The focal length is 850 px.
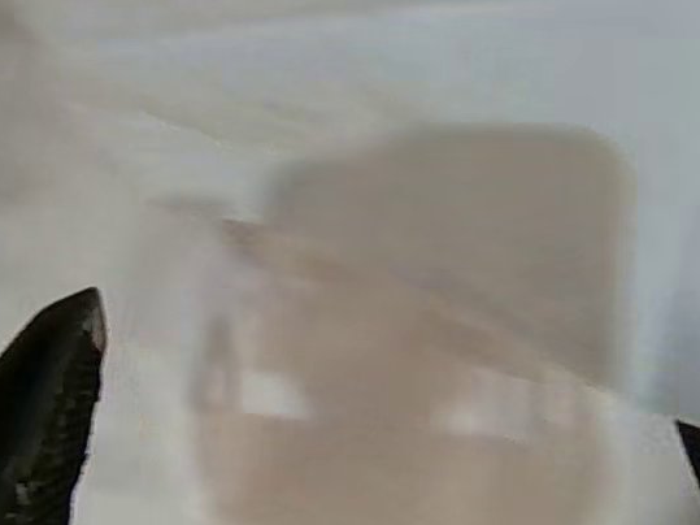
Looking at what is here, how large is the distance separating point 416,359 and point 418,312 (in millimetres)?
18

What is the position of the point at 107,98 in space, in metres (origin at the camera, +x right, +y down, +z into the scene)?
(-0.084, -0.057, 0.296)

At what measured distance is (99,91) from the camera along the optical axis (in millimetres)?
294

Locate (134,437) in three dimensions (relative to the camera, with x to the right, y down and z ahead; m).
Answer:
(-0.071, 0.058, 0.273)

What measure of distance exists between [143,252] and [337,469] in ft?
0.359

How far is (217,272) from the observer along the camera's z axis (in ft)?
0.924

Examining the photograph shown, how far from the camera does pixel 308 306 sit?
0.295 m

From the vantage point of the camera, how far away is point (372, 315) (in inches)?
12.10

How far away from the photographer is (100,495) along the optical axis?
0.270 metres

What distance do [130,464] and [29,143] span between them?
0.114 meters

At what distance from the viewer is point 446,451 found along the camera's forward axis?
339 mm

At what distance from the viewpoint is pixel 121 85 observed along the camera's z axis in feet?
0.964

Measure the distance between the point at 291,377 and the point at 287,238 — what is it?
0.159ft

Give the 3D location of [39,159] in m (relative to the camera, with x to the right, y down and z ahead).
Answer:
(-0.104, -0.035, 0.283)

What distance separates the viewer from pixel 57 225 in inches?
10.90

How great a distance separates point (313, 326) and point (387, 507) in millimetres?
90

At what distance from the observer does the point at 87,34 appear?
0.295 metres
